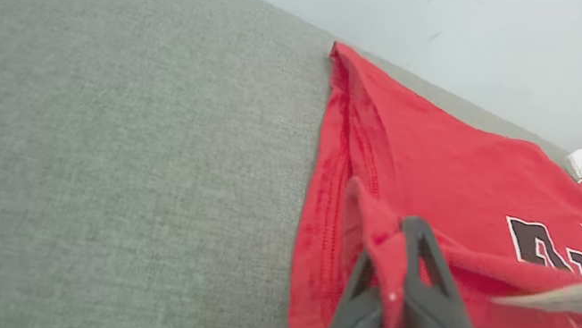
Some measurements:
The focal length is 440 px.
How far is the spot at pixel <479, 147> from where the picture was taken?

0.327 metres

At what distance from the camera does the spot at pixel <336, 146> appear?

0.252 metres

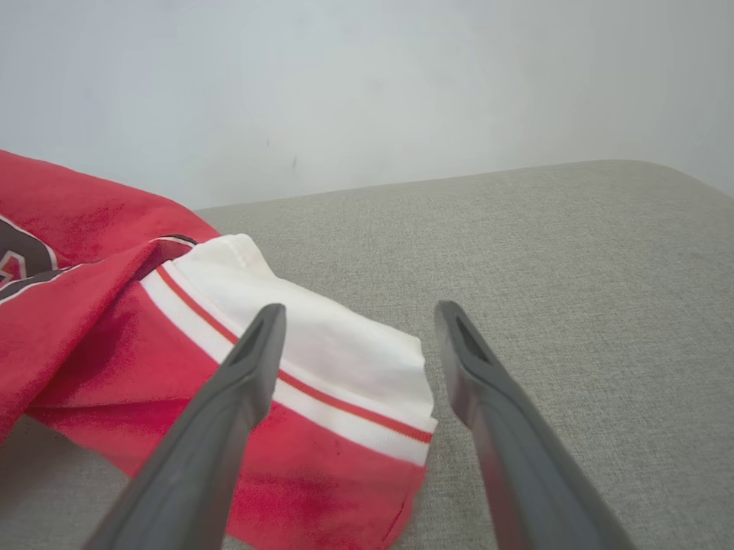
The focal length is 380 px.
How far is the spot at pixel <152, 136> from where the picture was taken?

0.585 metres

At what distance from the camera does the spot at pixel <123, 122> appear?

0.575 metres

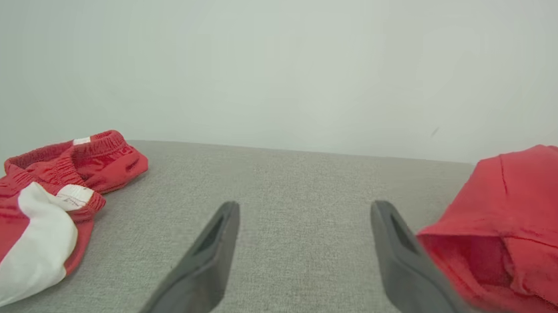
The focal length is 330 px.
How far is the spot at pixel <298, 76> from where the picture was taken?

0.590 metres

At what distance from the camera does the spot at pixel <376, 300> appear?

0.213 metres

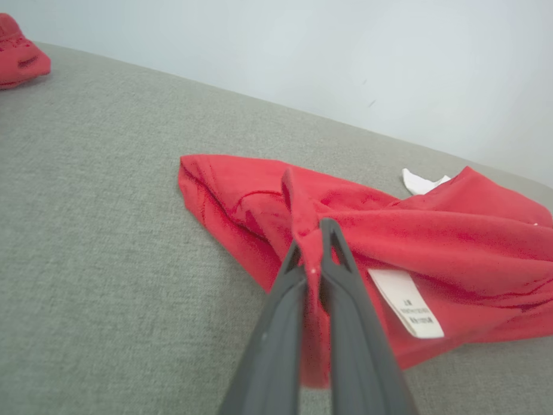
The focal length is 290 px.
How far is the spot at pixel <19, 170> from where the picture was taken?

0.194 metres

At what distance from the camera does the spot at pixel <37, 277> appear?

0.150 metres

